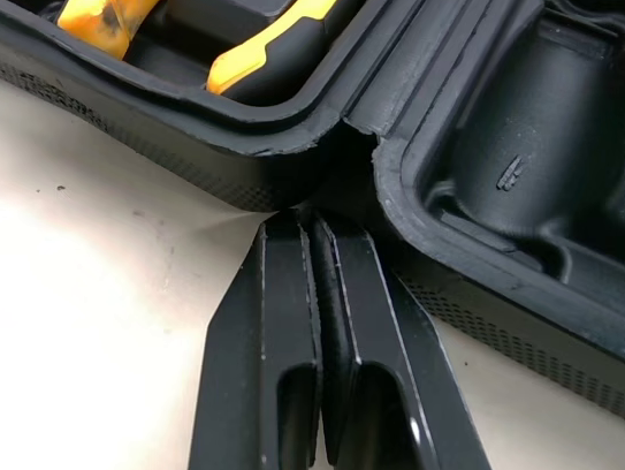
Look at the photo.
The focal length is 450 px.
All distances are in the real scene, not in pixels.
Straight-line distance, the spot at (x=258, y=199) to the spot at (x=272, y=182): 9 millimeters.
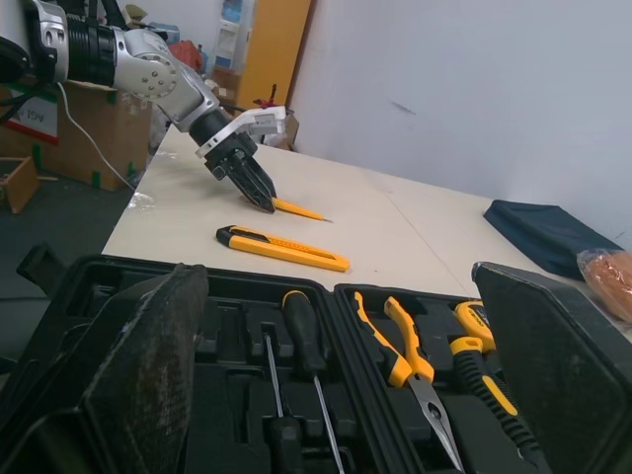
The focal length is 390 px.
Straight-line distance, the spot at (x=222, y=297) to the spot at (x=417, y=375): 159 millimeters.
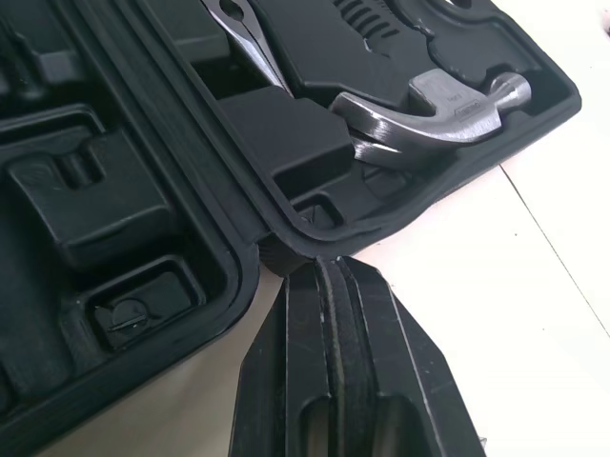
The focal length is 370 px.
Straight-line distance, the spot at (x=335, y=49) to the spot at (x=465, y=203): 88 millimeters.
